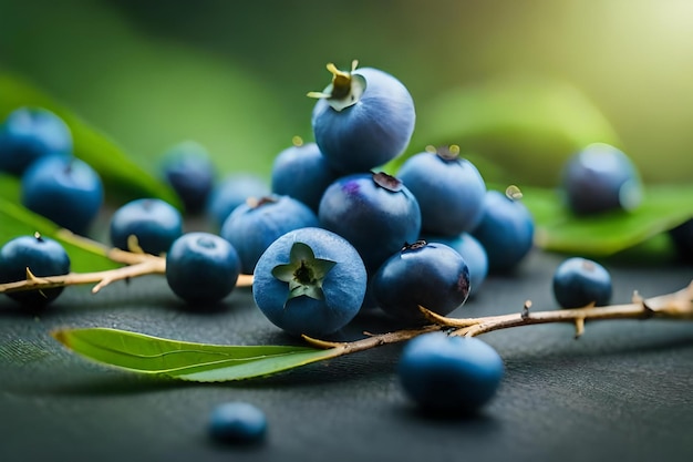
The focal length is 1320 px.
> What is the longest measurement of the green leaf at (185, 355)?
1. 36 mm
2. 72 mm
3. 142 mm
1. 36 mm
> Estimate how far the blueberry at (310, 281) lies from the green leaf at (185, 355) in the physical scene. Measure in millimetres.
20 mm
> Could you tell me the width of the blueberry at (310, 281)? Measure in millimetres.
15 mm
